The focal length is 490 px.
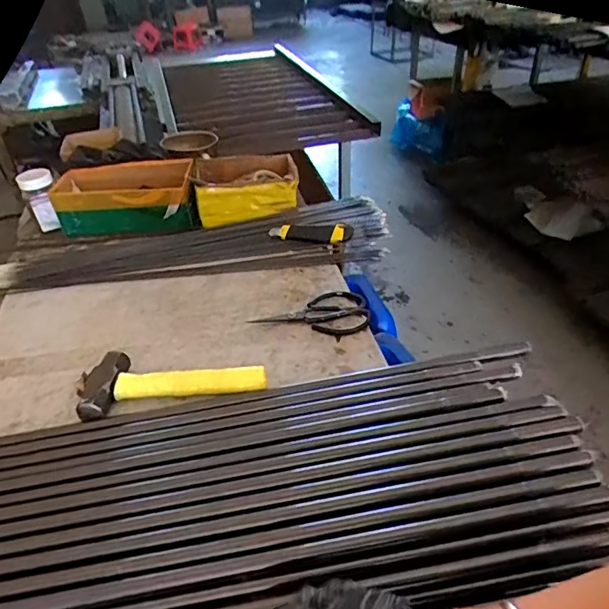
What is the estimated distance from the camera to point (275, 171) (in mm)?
1034

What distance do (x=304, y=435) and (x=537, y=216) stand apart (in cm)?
213.3

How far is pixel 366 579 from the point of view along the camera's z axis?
1.438 feet

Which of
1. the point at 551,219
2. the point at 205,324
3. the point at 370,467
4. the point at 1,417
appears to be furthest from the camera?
the point at 551,219

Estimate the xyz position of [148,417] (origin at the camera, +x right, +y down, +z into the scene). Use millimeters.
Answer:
(-195, 142, 616)

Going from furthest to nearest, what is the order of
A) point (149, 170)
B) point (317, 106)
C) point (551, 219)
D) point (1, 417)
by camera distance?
1. point (551, 219)
2. point (317, 106)
3. point (149, 170)
4. point (1, 417)

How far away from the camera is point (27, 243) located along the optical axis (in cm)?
97.0

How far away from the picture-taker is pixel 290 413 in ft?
1.98

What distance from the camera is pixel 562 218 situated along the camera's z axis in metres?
2.22

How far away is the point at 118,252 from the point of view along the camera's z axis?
0.94 m

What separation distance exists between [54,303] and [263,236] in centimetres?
38.3

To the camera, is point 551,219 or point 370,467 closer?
point 370,467

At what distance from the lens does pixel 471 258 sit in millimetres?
2380

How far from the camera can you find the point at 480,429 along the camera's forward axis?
538 mm

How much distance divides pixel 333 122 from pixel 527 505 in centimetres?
146.9

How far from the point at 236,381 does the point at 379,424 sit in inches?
7.60

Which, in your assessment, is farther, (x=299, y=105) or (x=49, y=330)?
(x=299, y=105)

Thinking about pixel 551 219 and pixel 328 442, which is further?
pixel 551 219

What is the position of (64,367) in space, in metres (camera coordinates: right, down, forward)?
(-0.349, 0.092, 0.714)

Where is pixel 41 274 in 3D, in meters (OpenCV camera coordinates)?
(-0.477, -0.055, 0.891)

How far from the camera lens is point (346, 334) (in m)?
0.74

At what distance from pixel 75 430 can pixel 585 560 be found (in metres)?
0.56

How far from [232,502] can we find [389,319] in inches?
39.95
